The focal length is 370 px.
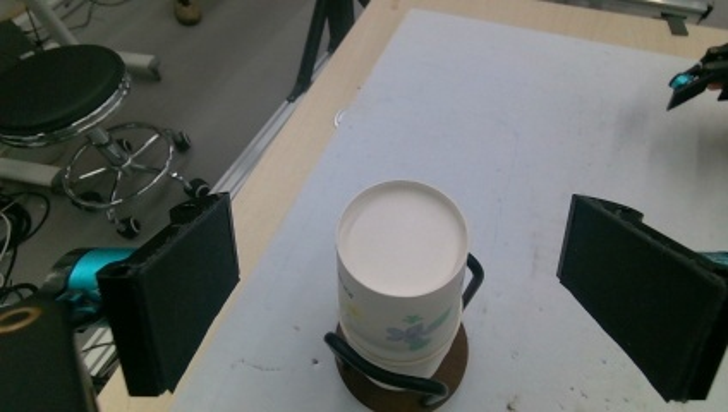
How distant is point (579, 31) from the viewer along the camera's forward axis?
536mm

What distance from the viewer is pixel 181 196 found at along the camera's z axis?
1.202 meters

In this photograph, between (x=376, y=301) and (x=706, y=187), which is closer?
(x=376, y=301)

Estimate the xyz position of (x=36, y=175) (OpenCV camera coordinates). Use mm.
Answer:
(-1032, -90, 1168)

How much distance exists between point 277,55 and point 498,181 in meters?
1.383

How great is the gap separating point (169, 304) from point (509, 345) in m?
0.298

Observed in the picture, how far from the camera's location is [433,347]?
0.185m

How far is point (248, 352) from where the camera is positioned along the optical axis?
12.16 inches

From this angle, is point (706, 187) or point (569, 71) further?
point (569, 71)

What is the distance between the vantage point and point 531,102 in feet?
1.481

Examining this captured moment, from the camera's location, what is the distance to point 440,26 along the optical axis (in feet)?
1.768

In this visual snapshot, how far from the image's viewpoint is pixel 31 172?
3.865ft

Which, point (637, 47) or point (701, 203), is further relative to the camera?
point (637, 47)

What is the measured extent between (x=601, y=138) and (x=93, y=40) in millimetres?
2057

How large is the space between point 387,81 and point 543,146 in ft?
0.675

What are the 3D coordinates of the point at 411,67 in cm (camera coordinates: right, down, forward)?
(6.5, -18.2, 49.3)

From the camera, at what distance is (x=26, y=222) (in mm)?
1172

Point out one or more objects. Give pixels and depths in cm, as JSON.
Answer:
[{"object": "top cup", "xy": [400, 258], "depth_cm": 14.5}]
